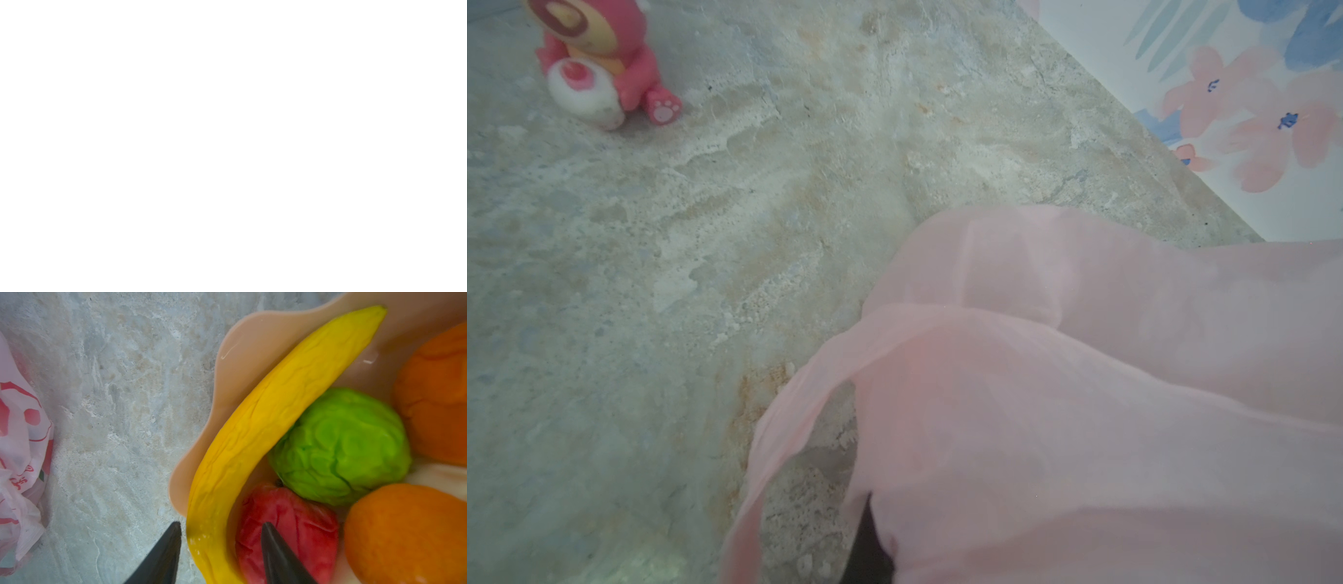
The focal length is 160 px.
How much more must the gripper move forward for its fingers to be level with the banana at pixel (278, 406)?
About 0.5 in.

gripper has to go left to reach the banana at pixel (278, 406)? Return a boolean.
False

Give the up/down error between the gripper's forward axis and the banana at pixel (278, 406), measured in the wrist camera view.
2.6 in up.

